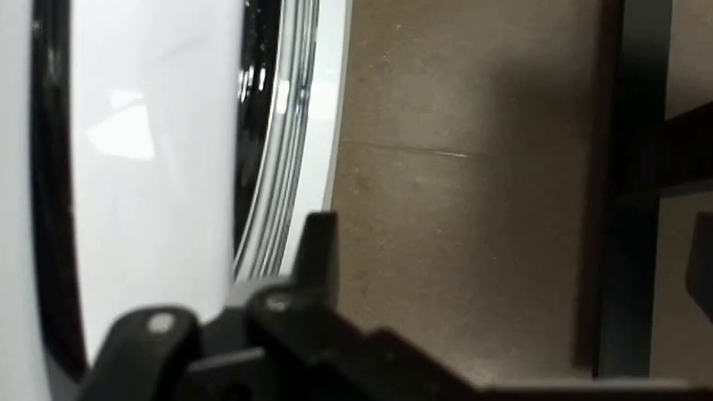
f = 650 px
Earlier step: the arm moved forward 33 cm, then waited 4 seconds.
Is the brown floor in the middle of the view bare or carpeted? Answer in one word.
Bare

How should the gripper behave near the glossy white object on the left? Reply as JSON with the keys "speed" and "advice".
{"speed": "slow", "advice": "touch it gently and avoid scraping the glossy surface"}

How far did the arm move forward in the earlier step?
33 cm

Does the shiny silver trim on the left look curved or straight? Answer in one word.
Curved

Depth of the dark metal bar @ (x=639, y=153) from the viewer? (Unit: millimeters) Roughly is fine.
795 millimeters

